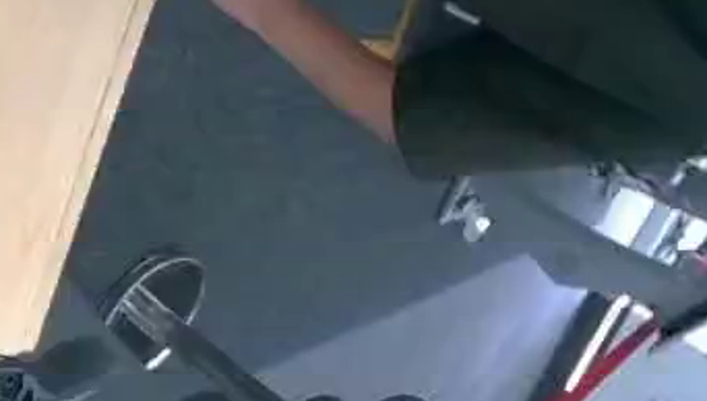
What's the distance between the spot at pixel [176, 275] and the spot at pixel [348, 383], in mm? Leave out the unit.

1700

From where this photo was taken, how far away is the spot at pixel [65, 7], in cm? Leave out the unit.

50.4

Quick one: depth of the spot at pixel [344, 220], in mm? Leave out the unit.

2955

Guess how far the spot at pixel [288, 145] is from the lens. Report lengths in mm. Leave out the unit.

2401

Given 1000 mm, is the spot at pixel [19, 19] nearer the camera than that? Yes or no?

yes

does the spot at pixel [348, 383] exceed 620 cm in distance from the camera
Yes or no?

no

